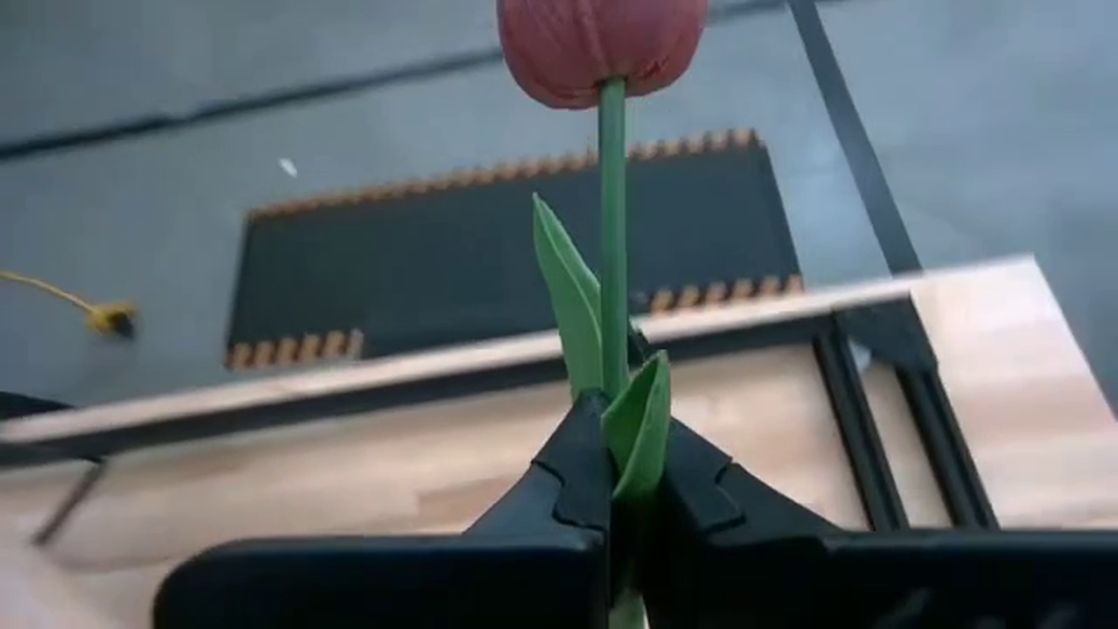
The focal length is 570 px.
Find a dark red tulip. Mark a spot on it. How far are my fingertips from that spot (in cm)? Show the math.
Where the fingertips would meet: at (624, 410), depth ≈ 10.9 cm
Dark red tulip: at (577, 42), depth ≈ 9.3 cm
Forward = object depth − fingertip depth = 9.3 − 10.9 = -1.6 cm
Right of the fingertips ≈ -0.9 cm
Down from the fingertips ≈ -6.3 cm
Distance = √(forward² + right² + down²) = √((-1.6)² + (-0.9)² + (-6.3)²) = 6.6 cm
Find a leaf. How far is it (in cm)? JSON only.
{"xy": [638, 413], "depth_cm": 9.0}
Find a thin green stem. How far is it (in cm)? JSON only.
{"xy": [612, 107], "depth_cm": 9.9}
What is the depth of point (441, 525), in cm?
43.1
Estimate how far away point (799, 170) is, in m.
1.443
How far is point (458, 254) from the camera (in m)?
1.394
